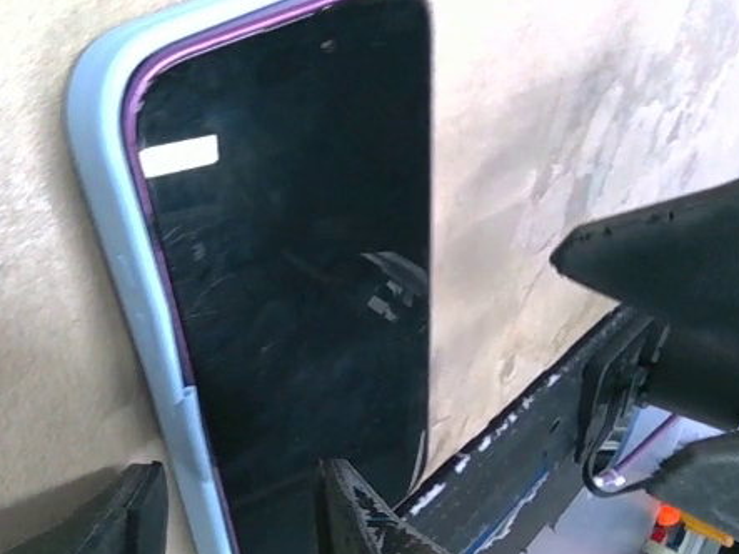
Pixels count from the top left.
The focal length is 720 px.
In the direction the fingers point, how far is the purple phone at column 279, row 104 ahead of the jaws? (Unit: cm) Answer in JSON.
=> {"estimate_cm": 3.7}
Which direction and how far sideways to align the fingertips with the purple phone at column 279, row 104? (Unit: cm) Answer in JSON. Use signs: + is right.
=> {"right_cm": 0.8}
